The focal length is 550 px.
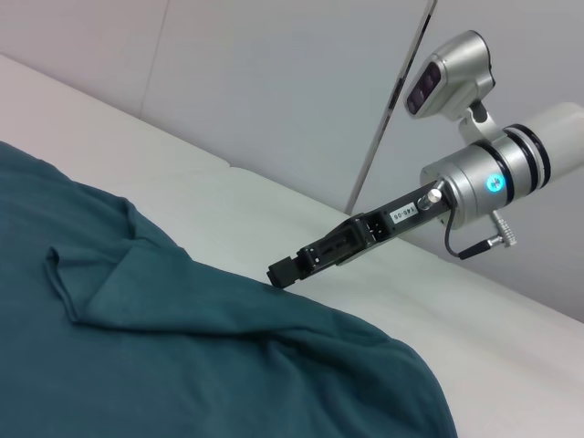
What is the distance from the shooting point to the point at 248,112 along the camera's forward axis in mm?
828

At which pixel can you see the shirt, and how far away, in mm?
(182, 365), 336 mm

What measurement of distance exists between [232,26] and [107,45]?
0.231 m

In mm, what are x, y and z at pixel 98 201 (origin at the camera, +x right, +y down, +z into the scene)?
(-171, -20, 507)

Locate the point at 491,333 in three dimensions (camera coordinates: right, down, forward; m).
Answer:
(0.203, 0.109, 0.554)

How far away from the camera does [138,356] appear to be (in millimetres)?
329

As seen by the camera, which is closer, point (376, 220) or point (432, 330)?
point (376, 220)

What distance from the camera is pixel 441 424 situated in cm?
34.6

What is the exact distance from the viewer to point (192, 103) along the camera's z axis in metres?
0.865

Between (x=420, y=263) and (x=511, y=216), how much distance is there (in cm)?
13.4

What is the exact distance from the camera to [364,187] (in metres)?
0.780

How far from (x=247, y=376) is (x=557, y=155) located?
28.5cm

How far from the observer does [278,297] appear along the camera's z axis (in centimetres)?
42.0

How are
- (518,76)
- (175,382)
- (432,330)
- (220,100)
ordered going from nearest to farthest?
1. (175,382)
2. (432,330)
3. (518,76)
4. (220,100)

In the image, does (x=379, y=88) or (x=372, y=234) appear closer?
(x=372, y=234)

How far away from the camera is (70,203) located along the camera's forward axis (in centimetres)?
49.5

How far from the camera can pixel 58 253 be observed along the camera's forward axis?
398 millimetres

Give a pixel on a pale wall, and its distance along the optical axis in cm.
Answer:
(275,82), 80.1 cm

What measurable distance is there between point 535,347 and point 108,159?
510 millimetres
